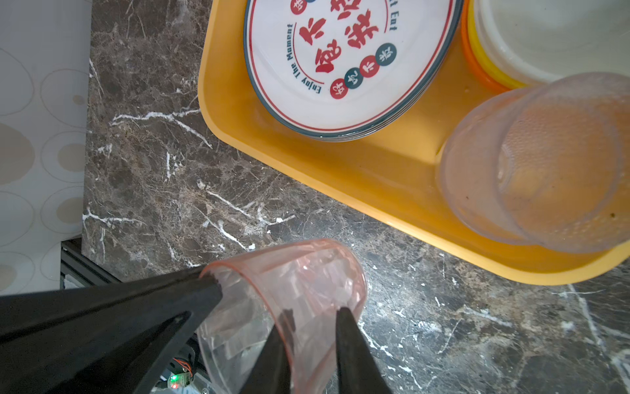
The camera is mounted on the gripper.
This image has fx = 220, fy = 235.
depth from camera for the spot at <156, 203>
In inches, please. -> Roughly 14.6 inches
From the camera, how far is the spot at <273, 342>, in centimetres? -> Roughly 7.3 centimetres
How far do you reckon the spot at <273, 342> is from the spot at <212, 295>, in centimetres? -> Roughly 5.5 centimetres
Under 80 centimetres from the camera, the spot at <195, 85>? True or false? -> True
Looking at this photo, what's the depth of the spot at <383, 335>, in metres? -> Roughly 0.257 metres
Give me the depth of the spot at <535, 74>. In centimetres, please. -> Roughly 11.7 centimetres
